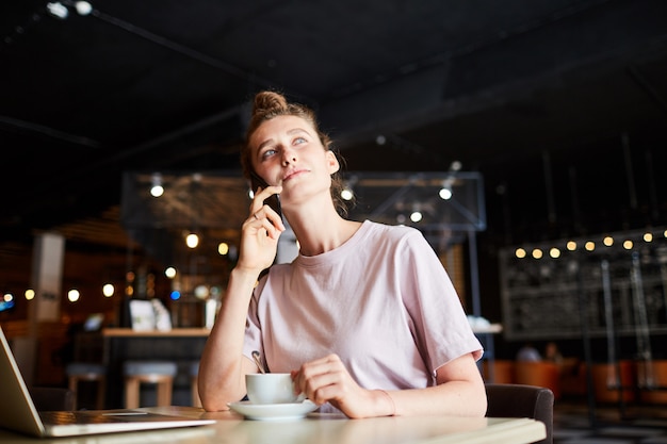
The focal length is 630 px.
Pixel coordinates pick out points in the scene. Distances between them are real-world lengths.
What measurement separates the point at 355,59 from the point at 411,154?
8.61 ft

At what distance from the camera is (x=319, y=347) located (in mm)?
1271

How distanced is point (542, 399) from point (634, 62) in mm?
4422

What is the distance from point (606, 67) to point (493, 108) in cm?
199

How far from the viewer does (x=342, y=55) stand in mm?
5742

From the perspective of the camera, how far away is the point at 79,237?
12039 millimetres

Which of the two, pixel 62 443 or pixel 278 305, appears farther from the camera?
pixel 278 305

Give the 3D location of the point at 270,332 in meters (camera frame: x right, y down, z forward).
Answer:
(-0.14, 0.24, 1.39)

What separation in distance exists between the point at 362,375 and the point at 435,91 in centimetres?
500

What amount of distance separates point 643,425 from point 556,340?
15.3 feet

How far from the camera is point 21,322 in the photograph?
12219 mm

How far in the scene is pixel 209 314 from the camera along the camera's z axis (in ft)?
19.2

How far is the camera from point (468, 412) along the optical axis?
1.07 meters

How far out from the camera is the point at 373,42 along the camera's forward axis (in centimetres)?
547

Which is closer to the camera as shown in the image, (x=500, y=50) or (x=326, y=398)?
(x=326, y=398)

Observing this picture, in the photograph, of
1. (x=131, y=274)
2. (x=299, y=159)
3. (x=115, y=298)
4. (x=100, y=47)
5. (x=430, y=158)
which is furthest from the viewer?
(x=115, y=298)

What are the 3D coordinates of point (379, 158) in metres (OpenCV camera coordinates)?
(0.61, -0.84, 8.25)

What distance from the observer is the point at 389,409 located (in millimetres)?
966

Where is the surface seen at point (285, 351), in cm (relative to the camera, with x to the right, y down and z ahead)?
(-10, 27, 132)

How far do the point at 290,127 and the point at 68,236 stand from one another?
11589mm

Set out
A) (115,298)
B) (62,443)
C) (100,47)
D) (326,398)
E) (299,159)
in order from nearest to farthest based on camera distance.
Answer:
(62,443)
(326,398)
(299,159)
(100,47)
(115,298)

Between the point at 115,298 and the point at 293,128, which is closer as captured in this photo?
the point at 293,128

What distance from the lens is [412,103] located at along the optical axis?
602 cm
